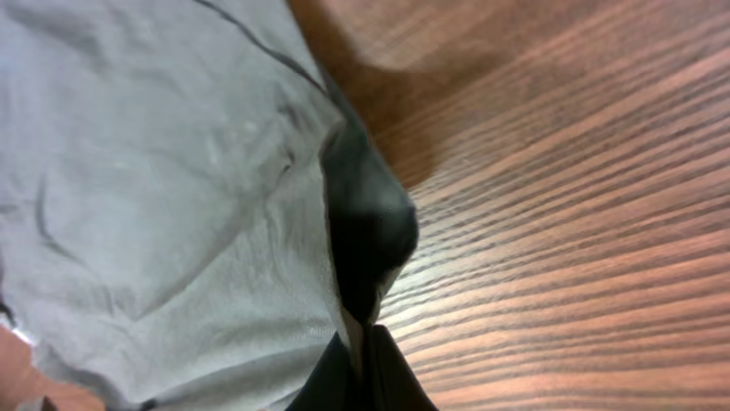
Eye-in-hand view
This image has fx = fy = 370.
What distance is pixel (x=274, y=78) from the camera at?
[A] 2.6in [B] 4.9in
B
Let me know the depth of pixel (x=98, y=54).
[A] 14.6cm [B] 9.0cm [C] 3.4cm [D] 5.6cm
A
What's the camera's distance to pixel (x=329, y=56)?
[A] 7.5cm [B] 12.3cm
B
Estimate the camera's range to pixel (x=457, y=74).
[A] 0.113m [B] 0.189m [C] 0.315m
A
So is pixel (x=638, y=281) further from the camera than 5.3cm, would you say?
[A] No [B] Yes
B
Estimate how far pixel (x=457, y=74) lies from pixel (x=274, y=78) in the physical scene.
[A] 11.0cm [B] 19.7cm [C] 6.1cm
C
